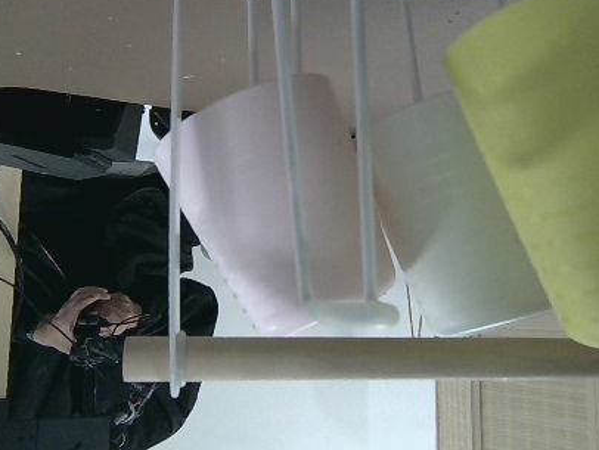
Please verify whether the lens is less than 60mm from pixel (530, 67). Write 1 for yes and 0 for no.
0
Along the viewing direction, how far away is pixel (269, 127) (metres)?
0.233m.
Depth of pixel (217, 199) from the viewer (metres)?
I'd estimate 0.238m.
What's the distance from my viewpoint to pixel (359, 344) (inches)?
Around 8.3in.
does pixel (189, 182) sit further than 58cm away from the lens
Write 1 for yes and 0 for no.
0
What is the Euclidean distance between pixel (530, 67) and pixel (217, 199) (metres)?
Around 0.119m, point to point.
